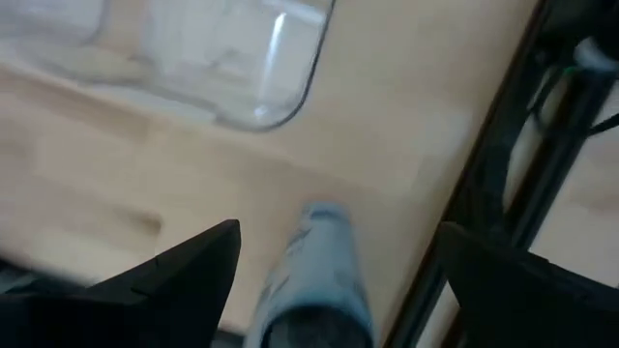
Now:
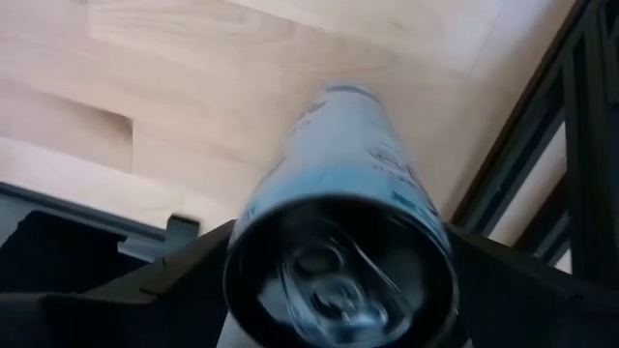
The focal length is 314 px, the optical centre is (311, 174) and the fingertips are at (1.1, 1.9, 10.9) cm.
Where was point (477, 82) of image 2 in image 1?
[413, 204]
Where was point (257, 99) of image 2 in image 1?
[261, 211]
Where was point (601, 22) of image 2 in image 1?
[477, 178]
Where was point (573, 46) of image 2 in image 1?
[466, 187]
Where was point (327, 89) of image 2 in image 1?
[311, 215]
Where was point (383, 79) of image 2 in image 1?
[351, 199]
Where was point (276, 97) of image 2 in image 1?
[275, 210]
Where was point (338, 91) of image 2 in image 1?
[319, 219]
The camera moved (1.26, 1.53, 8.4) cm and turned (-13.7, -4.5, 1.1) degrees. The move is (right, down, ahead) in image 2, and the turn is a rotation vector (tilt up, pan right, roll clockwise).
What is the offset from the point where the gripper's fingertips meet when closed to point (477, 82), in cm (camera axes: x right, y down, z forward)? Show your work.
In image 1: (413, 204)
Lens distortion: small
Corrected for the turn = (413, 204) rotated by (13.7, 4.5, -1.1) degrees = (442, 126)
Shift in y = 126 - 82 = 44 px
Pixels from centre = 126 - 174 = -48 px
Depth = (focal length * move down - pixels from centre * move ahead) / shift = (314 * 1.53 - (-48) * 8.4) / 44 = (480.42 - (-403.2)) / 44 = 883.62 / 44 = 20.1 cm
Right of the camera = (x - centre x) * depth / focal length = (477 - 311) * 20.1 / 314 = 10.6 cm
Down from the camera = (y - centre y) * depth / focal length = (82 - 174) * 20.1 / 314 = -5.9 cm
Offset = (right, down, depth) - fingertips = (10.6, -5.9, 20.1) - (1.1, 1.9, 10.9) = (9.5, -7.8, 9.2) cm
Would the fingertips close on that exact spot? no
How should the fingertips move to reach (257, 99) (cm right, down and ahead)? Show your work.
In image 1: (261, 211)
Lens distortion: small
Corrected for the turn = (261, 211) rotated by (13.7, 4.5, -1.1) degrees = (286, 136)
Shift in y = 136 - 99 = 37 px
Pixels from centre = 136 - 174 = -38 px
Depth = (focal length * move down - pixels from centre * move ahead) / shift = (314 * 1.53 - (-38) * 8.4) / 37 = (480.42 - (-319.2)) / 37 = 799.62 / 37 = 21.6 cm
Right of the camera = (x - centre x) * depth / focal length = (257 - 311) * 21.6 / 314 = -3.7 cm
Down from the camera = (y - centre y) * depth / focal length = (99 - 174) * 21.6 / 314 = -5.2 cm
Offset = (right, down, depth) - fingertips = (-3.7, -5.2, 21.6) - (1.1, 1.9, 10.9) = (-4.8, -7.1, 10.7) cm
Would the fingertips close on that exact spot? no
